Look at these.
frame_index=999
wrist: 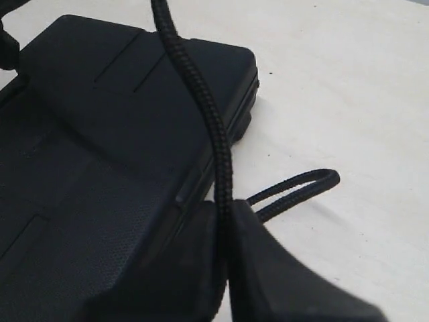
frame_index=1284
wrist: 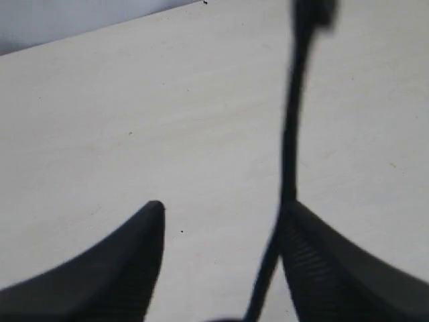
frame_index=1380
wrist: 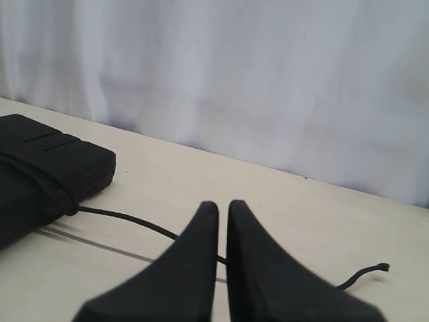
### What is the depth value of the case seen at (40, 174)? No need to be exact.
16 inches.

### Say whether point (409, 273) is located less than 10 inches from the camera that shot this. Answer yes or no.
No.

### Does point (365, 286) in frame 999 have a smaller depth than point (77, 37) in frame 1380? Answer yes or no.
Yes.

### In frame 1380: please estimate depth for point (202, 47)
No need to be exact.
27 inches.

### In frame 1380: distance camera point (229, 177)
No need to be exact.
26 inches.

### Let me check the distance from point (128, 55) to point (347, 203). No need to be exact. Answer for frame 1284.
11 inches.

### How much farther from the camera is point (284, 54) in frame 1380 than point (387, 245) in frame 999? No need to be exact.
17 inches.

